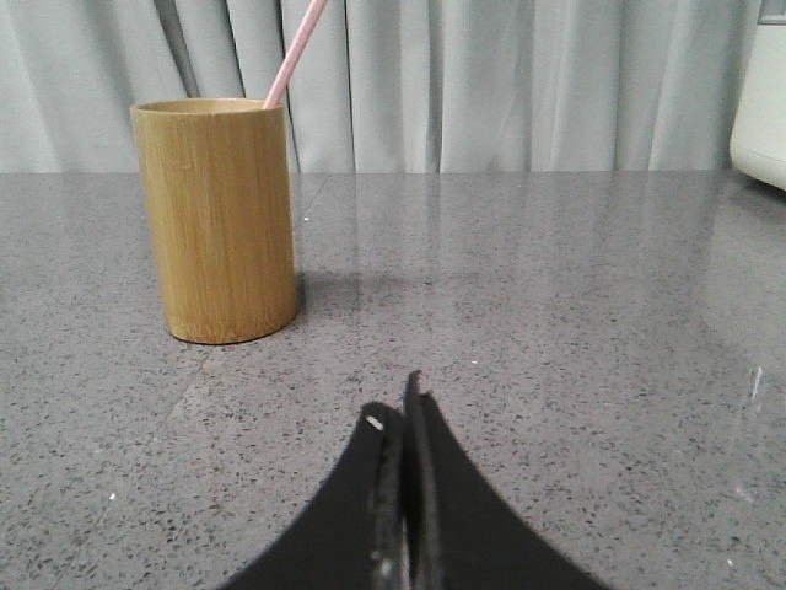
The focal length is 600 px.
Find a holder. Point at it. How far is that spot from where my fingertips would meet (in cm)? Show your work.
Where the fingertips would meet: at (404, 446), depth ≈ 11.7 cm
Holder: at (219, 219), depth ≈ 32.2 cm
Ahead = object depth − fingertip depth = 32.2 − 11.7 = 20.5 cm
Right of the fingertips ≈ -9.3 cm
Down from the fingertips ≈ -6.5 cm
Total distance = √(ahead² + right² + down²) = √(20.5² + (-9.3)² + (-6.5)²) = 23.4 cm
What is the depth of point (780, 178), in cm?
57.8
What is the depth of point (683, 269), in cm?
44.4
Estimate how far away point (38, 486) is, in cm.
24.6
